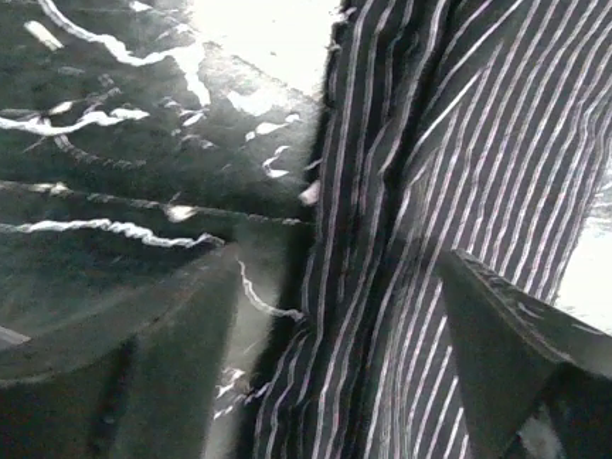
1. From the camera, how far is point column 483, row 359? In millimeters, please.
106 mm.
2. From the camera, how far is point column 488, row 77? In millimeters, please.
138 mm.
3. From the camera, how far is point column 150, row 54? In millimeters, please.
130 mm.
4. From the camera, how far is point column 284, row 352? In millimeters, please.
168 mm.
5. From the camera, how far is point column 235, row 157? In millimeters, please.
145 mm.
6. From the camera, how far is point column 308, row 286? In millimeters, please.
158 mm.
